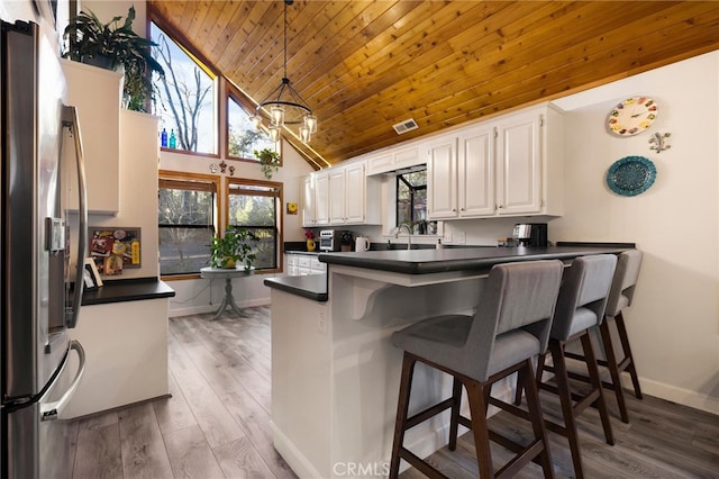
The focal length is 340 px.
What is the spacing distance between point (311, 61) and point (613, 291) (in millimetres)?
3707

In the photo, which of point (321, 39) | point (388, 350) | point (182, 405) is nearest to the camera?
point (388, 350)

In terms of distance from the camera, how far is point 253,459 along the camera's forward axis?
1.78 meters

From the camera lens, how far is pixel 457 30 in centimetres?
288

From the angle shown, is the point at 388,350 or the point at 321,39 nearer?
the point at 388,350

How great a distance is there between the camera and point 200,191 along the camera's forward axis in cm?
510

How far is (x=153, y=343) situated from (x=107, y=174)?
4.06 ft

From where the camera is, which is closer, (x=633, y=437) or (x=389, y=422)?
(x=389, y=422)

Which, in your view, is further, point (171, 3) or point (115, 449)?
point (171, 3)

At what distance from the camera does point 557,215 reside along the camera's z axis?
2844 mm

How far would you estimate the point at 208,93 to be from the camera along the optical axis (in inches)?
207

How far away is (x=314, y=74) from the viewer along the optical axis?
411 centimetres

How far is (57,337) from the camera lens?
104 centimetres

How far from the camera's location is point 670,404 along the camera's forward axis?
7.79 ft

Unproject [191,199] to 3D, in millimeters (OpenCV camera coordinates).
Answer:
(-2529, -600, 5059)

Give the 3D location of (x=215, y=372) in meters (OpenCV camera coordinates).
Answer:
(-1.24, 1.14, 2.88)

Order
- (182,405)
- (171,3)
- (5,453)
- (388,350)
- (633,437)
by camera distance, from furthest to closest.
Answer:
1. (171,3)
2. (182,405)
3. (633,437)
4. (388,350)
5. (5,453)

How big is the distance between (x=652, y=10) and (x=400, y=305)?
100 inches

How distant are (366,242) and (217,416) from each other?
3.17 meters

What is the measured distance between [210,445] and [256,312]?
3.22 meters

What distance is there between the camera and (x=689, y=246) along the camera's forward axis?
2.32 m

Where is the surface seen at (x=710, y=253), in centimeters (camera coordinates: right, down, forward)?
(234, 9, 224)

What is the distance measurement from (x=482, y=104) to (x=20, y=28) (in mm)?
3435
